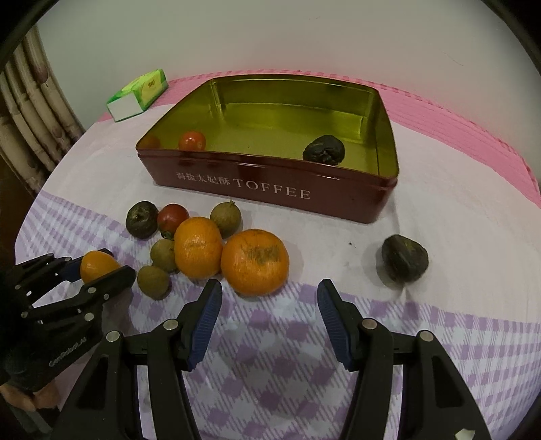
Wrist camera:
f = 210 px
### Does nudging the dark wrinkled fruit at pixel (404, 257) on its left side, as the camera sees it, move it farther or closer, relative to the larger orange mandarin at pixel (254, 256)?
farther

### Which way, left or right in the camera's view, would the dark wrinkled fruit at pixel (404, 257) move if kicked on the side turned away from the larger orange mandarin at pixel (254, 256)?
left

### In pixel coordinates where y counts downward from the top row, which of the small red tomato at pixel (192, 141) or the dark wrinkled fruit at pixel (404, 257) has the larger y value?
the dark wrinkled fruit

